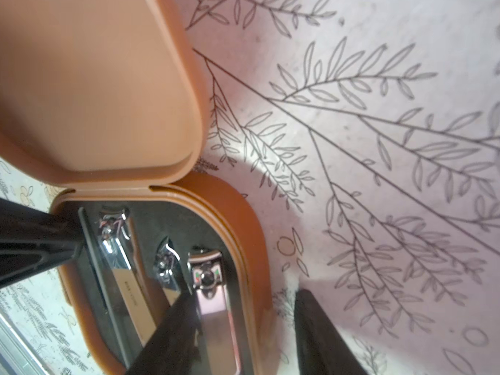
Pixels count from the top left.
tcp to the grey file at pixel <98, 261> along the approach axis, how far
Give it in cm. Around 2.1 centimetres forward.
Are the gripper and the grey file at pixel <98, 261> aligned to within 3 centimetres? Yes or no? no
